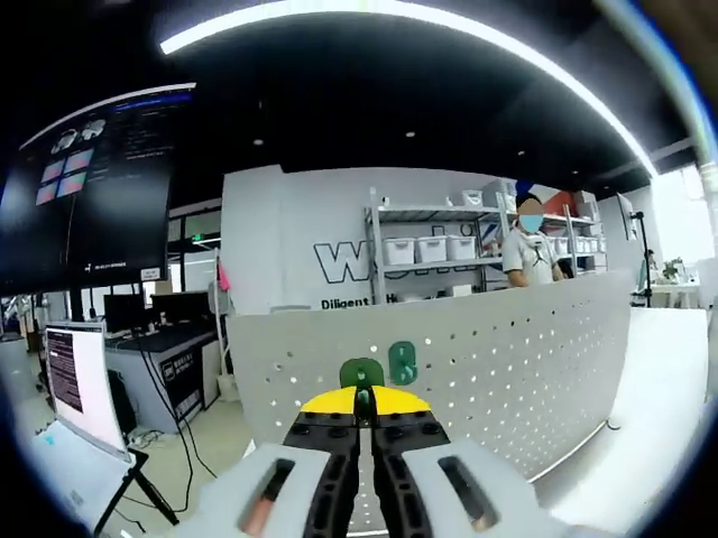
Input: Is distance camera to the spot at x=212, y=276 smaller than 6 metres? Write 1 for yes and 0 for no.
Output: 1
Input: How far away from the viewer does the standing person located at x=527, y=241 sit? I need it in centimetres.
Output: 129.6
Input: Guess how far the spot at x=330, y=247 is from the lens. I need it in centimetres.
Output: 270.2
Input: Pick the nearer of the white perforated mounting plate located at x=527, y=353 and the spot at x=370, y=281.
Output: white perforated mounting plate located at x=527, y=353
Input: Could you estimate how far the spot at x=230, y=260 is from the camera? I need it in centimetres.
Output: 241.2
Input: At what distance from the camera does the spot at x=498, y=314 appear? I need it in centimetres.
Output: 21.8
